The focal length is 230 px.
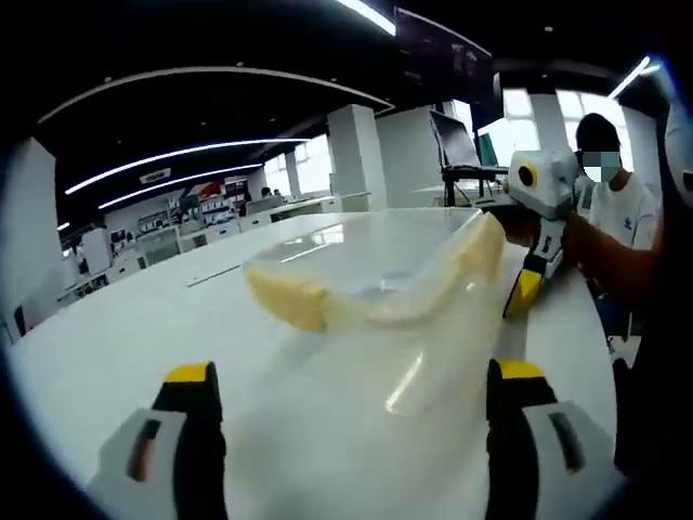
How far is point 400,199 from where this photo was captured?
4.991 metres

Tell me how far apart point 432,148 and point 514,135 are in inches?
71.61

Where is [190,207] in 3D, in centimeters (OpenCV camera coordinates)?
(-413.8, -131.1, 465.0)

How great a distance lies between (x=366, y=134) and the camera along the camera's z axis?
4.074 meters

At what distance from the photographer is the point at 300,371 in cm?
14.7

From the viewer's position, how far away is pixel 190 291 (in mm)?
335

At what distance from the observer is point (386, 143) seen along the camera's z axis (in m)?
4.756

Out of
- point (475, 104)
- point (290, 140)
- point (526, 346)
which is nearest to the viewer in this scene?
point (526, 346)

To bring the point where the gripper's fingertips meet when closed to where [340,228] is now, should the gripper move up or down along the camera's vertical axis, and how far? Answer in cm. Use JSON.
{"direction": "up", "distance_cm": 8.2}

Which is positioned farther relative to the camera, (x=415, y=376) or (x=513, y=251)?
(x=513, y=251)

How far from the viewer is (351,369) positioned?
14.3 centimetres

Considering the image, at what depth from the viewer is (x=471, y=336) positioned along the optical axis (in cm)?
15.0

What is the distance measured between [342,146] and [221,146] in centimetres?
300.8

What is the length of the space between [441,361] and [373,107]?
5.416 meters

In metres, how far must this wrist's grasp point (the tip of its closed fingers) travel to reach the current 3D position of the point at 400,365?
0.044

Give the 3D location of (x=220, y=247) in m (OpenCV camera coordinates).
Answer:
(-0.487, -0.042, 0.744)

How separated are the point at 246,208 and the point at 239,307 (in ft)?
13.848

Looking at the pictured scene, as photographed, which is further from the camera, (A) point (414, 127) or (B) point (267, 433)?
(A) point (414, 127)

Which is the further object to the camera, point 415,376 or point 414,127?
point 414,127

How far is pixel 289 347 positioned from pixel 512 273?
25.7 centimetres

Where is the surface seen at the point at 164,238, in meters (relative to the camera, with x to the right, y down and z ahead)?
(-1.792, -0.190, 1.622)

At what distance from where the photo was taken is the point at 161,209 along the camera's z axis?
466.1cm

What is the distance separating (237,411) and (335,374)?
0.073m

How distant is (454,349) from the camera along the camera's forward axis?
0.466 feet

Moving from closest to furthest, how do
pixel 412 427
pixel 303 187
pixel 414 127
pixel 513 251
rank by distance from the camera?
pixel 412 427, pixel 513 251, pixel 414 127, pixel 303 187

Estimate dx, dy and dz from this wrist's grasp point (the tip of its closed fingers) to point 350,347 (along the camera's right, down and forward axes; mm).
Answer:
(1, 18, 43)

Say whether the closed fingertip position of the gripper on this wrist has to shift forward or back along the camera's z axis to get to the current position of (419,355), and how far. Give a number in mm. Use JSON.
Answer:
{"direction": "forward", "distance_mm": 21}
